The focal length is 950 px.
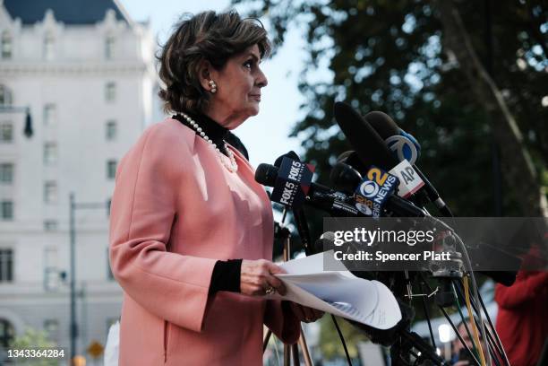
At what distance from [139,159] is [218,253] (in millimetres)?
384

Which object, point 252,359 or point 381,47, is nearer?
point 252,359

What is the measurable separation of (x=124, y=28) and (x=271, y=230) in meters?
67.5

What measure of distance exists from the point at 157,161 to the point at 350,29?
40.1 ft

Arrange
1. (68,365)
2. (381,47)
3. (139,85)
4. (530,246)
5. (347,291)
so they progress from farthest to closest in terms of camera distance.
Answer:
(139,85) > (381,47) > (68,365) > (530,246) > (347,291)

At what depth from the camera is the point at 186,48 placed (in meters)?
3.18

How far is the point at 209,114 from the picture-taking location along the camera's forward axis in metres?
3.26

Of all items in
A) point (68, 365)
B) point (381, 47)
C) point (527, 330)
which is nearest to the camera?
point (527, 330)

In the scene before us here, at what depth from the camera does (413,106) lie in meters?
16.8

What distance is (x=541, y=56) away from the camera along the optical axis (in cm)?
1309

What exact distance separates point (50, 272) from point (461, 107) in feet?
170

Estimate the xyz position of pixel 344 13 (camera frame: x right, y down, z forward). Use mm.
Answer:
(1115, -2676, 15023)

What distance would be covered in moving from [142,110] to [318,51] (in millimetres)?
54321

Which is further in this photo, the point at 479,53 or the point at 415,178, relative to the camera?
the point at 479,53

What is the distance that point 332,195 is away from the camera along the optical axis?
117 inches

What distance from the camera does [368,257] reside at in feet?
10.1

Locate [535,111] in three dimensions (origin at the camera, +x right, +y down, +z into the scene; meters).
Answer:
(3.98, -1.08, 14.39)

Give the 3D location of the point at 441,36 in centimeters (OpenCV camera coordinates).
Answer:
(271, -236, 1530)

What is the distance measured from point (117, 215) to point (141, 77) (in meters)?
66.4

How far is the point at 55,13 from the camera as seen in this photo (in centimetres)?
6969

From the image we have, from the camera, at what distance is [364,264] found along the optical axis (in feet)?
10.1

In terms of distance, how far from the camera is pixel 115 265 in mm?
2889
